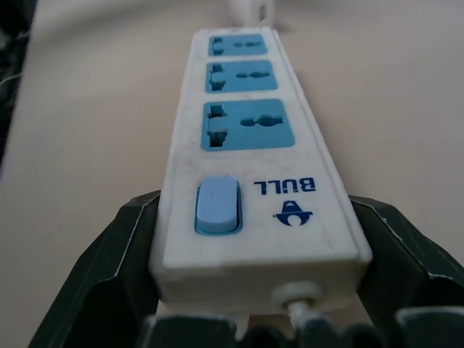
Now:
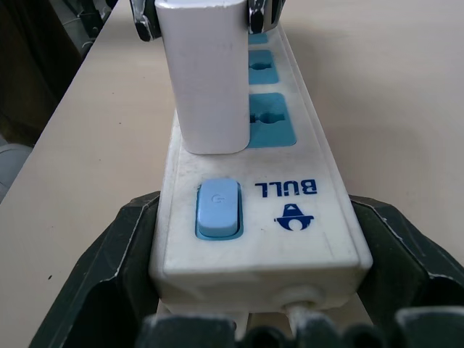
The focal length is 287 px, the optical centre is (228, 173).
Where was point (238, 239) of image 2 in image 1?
moved
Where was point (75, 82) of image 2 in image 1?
out of view
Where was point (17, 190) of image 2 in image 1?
out of view
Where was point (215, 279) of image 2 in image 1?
moved
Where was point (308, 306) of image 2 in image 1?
on the gripper
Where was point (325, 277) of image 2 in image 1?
on the gripper
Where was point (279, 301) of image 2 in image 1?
on the gripper
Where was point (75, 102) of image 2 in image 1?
out of view
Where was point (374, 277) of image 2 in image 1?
on the gripper
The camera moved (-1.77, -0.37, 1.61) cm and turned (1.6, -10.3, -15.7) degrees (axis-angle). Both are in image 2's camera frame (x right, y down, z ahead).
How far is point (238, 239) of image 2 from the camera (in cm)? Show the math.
Same point in image 1: it moved, so can't triangulate
Estimated depth ≈ 7.2 cm
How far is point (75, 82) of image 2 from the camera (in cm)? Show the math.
Same point in image 1: out of view, so can't triangulate
Estimated depth ≈ 19.3 cm
